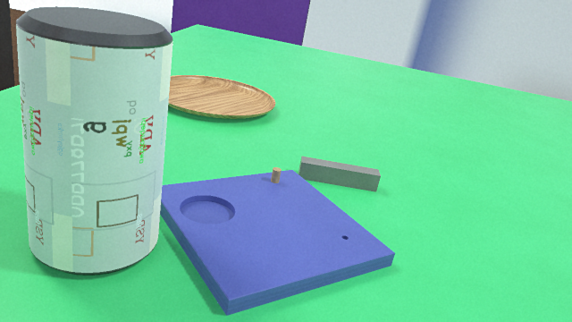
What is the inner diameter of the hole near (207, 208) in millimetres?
35 millimetres.

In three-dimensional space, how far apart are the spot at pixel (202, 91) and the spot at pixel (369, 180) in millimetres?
253 millimetres.

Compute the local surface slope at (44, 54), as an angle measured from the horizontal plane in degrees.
90 deg.

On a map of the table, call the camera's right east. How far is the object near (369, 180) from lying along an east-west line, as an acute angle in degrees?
2 deg.

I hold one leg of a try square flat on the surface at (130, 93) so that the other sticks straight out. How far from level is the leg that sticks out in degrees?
0 deg.

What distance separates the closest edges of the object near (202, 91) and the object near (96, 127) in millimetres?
184 millimetres.

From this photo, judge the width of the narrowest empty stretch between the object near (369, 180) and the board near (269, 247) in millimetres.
9 millimetres.

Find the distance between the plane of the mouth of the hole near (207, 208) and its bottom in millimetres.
5 millimetres.

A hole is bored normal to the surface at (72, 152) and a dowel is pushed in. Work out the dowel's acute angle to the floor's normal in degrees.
90 deg.

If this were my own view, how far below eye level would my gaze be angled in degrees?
24 deg.

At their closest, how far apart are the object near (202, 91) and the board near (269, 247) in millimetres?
121 millimetres.

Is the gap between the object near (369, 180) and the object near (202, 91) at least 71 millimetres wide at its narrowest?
Yep.

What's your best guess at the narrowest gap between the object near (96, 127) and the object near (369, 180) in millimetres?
137 millimetres.

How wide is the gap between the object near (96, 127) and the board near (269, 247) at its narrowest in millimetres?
9 millimetres.

